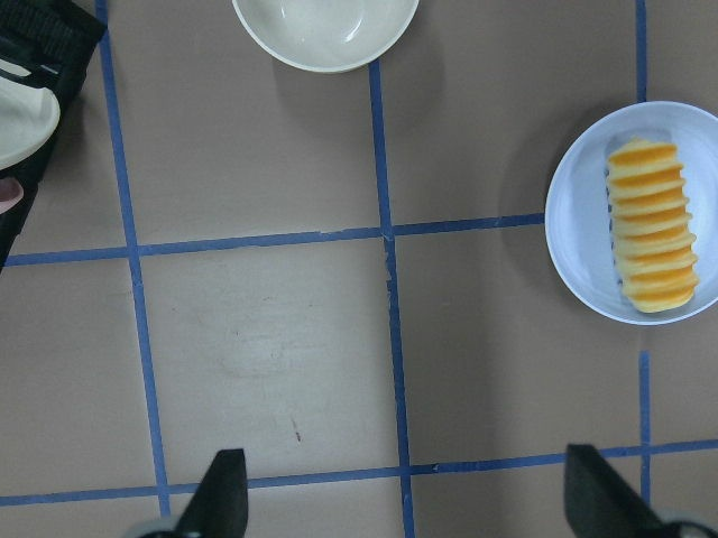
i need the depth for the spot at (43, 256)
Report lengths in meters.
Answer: 0.488 m.
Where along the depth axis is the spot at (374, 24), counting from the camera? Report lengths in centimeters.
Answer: 45.0 cm.
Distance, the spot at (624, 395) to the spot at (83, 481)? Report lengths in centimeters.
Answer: 54.2 cm.
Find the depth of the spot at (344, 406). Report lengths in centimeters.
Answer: 51.0 cm.
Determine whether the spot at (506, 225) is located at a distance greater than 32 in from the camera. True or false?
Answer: False.
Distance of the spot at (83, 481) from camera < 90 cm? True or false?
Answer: True.
